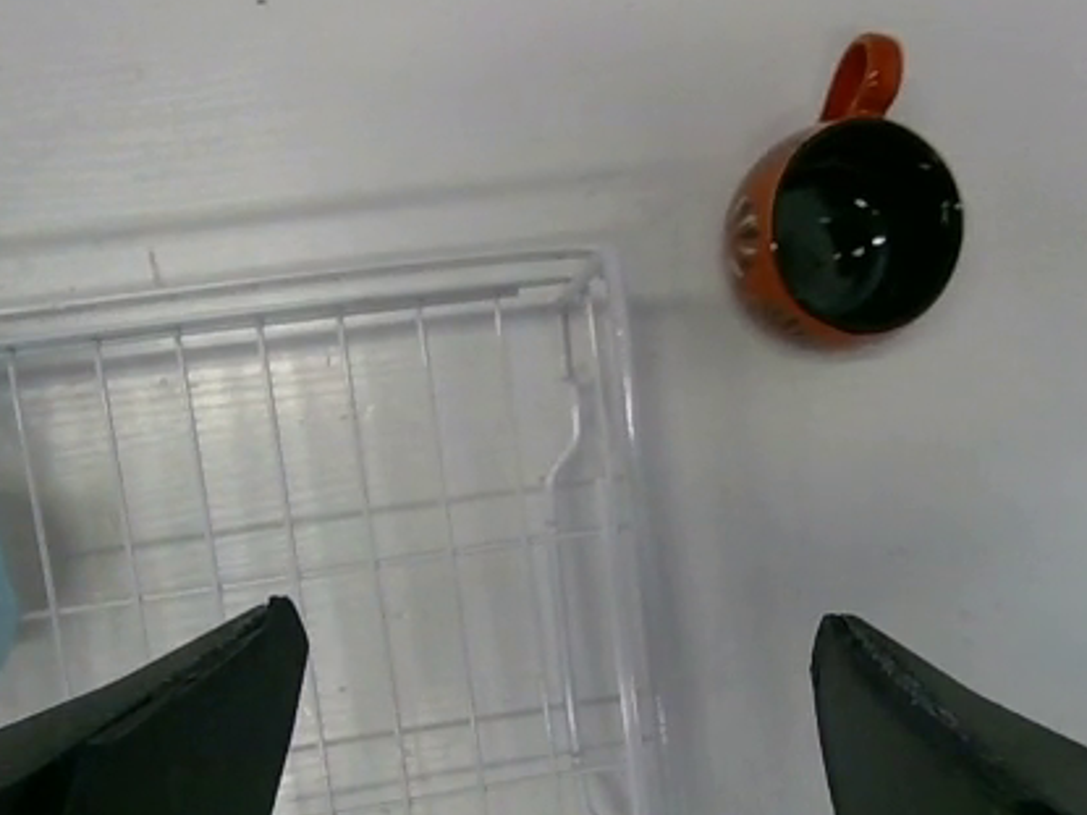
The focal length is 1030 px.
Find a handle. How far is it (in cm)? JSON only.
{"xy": [865, 85], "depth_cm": 35.4}
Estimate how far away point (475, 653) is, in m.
0.40
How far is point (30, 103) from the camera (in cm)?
36.3
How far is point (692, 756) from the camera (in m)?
0.42
